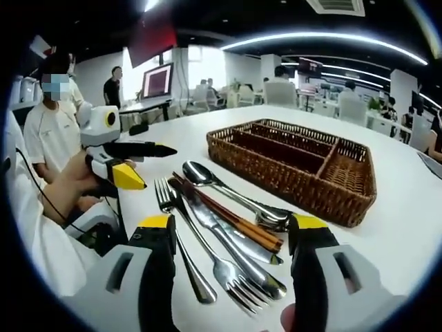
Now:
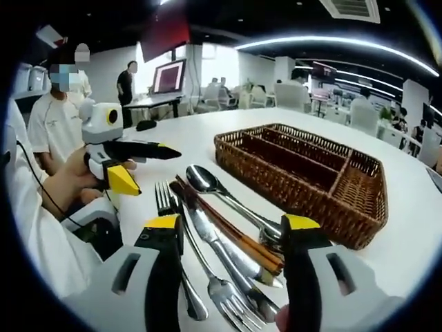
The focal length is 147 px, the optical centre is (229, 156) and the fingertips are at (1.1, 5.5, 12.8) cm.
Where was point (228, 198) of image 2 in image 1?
[223, 188]
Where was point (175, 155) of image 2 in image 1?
[171, 153]
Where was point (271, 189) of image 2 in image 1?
[262, 177]
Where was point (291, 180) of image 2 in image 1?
[280, 167]
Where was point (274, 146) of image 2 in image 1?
[263, 139]
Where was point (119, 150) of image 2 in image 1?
[118, 151]
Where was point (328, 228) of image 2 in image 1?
[320, 208]
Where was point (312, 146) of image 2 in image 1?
[300, 137]
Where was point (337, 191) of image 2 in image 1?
[326, 175]
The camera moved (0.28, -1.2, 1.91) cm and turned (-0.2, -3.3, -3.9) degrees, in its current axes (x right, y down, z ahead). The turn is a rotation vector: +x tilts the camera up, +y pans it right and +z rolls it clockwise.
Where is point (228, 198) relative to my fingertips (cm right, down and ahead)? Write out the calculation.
Same point in image 1: (223, 188)
Lens distortion: small
Without the rotation = (223, 188) rotated by (0.2, 3.3, 3.9) degrees = (229, 187)
Disparity in y = 187 − 198 = -11 px
Pixels from centre = 187 − 156 = 31 px
Depth = (focal length × move down − pixels from centre × move ahead) ÷ disparity = (147 × (-1.2) − 31 × 1.91) ÷ (-11) = (-176.4 − 59.21) ÷ (-11) = -235.61 ÷ (-11) = 21.4 cm
Right of the camera ≈ -0.2 cm
Down from the camera ≈ 6.3 cm
From the fingertips = (right, down, depth) − fingertips = (-0.2, 6.3, 21.4) − (1.1, 5.5, 12.8) = (-1.3, 0.8, 8.6) cm
Is that point where the fingertips would close? no
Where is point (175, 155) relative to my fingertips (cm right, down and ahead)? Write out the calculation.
Same point in image 1: (171, 153)
Lens distortion: small
Without the rotation = (171, 153) rotated by (0.2, 3.3, 3.9) degrees = (181, 149)
Disparity in x = 181 − 175 = 6 px, too small to triangulate
Estimated depth ≈ 26.1 cm
Right of the camera ≈ -10.1 cm
Down from the camera ≈ -0.1 cm
From the fingertips = (right, down, depth) − fingertips = (-10.1, -0.1, 26.1) − (1.1, 5.5, 12.8) = (-11.2, -5.6, 13.3) cm
Is that point where the fingertips would close? no
